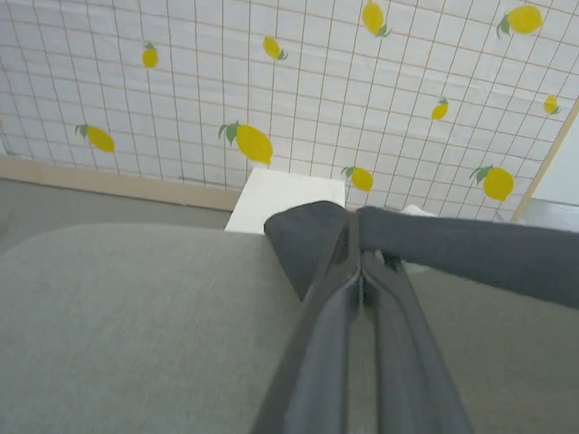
From where the camera sits, does the grey table seen at (81, 321) lie nearer than the lemon-print grid panel seen at (252, 65)?
A) No
B) Yes
B
Depth reading at point (280, 317)?
A) 14 cm
B) 25 cm
B
Tell me the distance from the camera to point (61, 363).
A) 43 cm
B) 22 cm
C) 85 cm
D) 11 cm
B
how far away is point (236, 112) from the camera in this shot
A) 36 cm
B) 75 cm
C) 8 cm
D) 17 cm
B
What's the distance from my viewpoint to point (205, 48)?
A) 68 cm
B) 107 cm
A
farther from camera: point (252, 188) or point (378, 83)?
A) point (378, 83)
B) point (252, 188)
B
